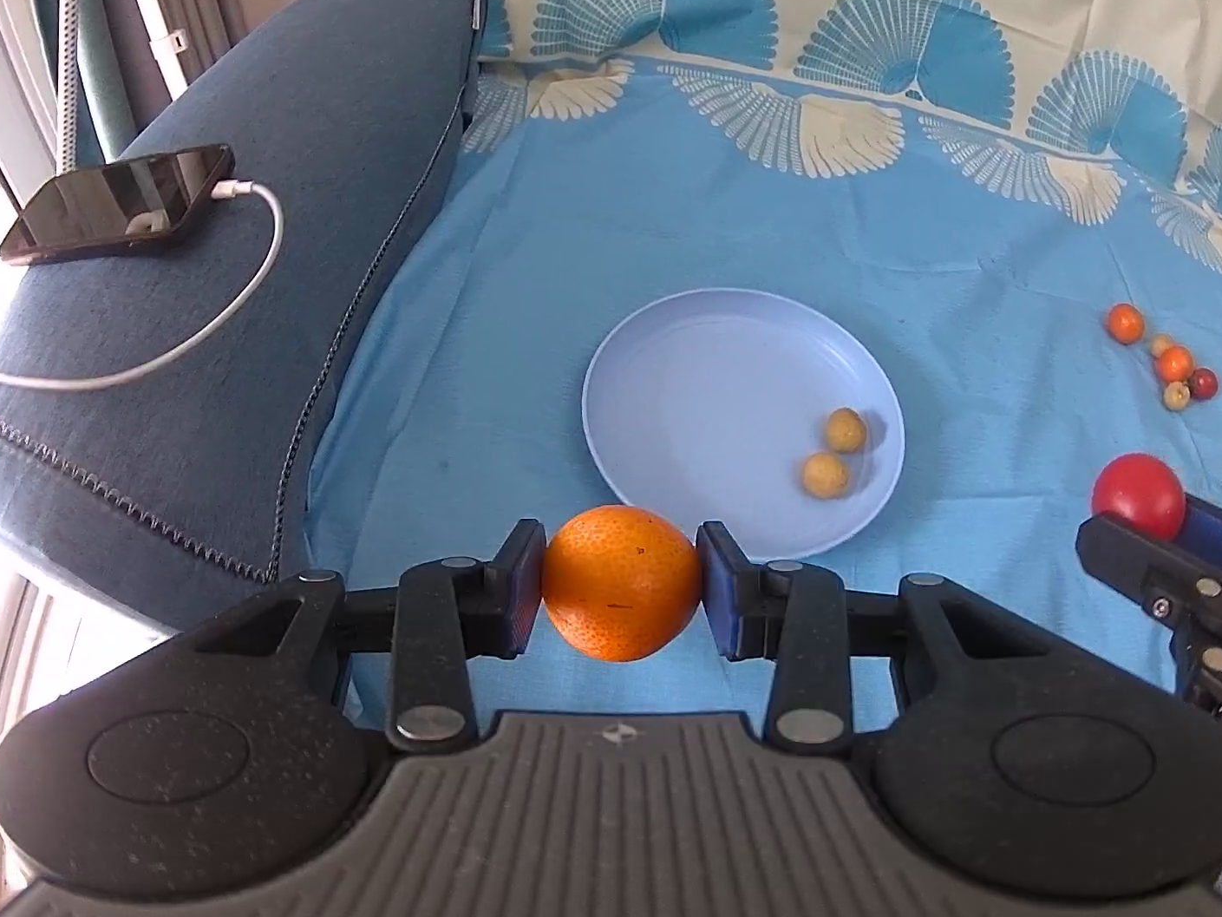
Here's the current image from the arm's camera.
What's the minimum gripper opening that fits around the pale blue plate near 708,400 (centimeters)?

19.2 centimeters

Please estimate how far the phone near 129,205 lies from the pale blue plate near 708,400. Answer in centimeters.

35.1 centimeters

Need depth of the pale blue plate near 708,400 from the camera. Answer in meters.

0.391 meters

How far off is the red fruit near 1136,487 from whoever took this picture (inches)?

5.2 inches

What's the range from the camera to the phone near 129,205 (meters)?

0.250 meters

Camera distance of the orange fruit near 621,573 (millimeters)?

122 millimeters

